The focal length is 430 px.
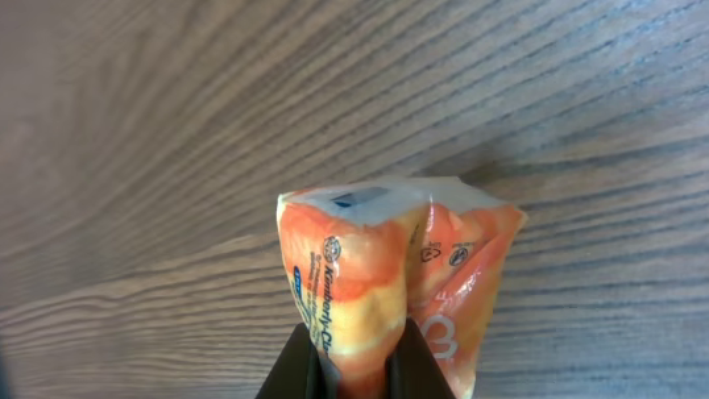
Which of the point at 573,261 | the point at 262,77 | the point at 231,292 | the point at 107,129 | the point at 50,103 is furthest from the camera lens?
the point at 50,103

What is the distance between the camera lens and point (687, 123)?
0.12 meters

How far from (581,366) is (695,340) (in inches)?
1.31

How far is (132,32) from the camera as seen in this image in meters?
0.23

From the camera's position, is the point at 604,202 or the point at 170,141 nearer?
the point at 604,202

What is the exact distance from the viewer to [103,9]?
0.23m

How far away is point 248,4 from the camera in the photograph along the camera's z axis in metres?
0.19

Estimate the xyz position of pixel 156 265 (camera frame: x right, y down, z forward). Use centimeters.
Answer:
(-11.4, 3.8, 24.3)

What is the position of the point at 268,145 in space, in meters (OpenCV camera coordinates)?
(-0.039, -0.025, 0.194)

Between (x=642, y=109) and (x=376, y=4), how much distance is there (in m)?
0.10

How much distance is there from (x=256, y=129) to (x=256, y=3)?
0.181 ft

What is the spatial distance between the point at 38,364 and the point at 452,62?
0.37 meters

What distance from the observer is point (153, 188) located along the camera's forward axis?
235 millimetres

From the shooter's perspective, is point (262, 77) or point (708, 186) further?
point (262, 77)

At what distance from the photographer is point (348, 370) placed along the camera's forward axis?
0.07 metres

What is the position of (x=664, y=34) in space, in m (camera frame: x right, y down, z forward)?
(0.089, -0.047, 0.123)

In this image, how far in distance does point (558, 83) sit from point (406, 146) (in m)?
0.06

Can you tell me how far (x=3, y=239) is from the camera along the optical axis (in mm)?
325

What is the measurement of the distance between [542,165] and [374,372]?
101 millimetres

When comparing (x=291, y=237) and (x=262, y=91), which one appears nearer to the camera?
(x=291, y=237)

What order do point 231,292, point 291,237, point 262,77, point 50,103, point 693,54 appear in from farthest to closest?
point 50,103
point 231,292
point 262,77
point 693,54
point 291,237

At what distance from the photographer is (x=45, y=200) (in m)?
0.29

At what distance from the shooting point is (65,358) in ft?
1.00
